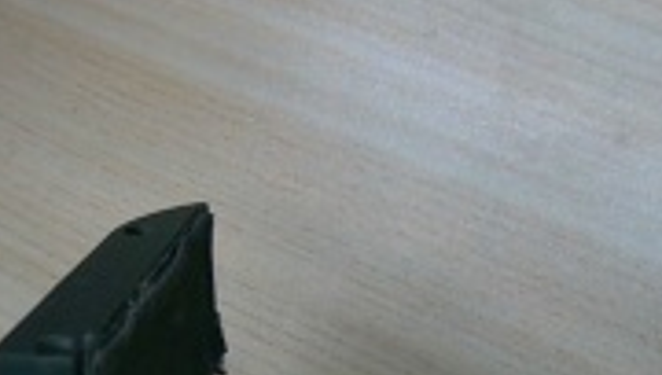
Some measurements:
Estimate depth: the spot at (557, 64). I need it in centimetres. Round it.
Roughly 13 centimetres.
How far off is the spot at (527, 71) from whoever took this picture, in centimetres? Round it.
Approximately 13 centimetres.
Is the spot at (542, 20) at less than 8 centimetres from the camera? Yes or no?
No
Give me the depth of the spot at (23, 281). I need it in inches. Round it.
Maybe 6 inches.
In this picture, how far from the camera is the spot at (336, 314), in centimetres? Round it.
12 centimetres from the camera.
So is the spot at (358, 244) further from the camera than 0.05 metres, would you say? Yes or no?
Yes
